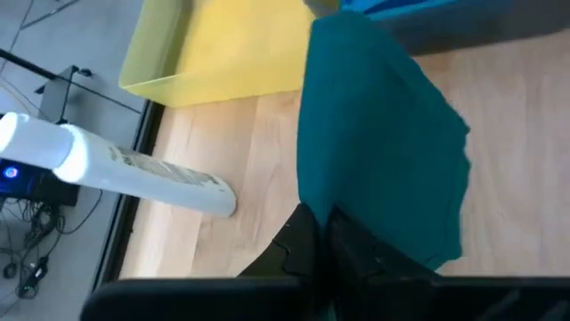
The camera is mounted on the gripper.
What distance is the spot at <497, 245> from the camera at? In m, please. 0.186 metres.
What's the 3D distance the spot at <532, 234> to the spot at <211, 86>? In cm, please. 30.2 centimetres.
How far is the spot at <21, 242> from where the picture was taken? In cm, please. 209.2 centimetres.
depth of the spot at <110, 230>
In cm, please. 34.9 centimetres.
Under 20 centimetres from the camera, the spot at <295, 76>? No.
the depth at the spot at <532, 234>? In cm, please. 18.0 centimetres.
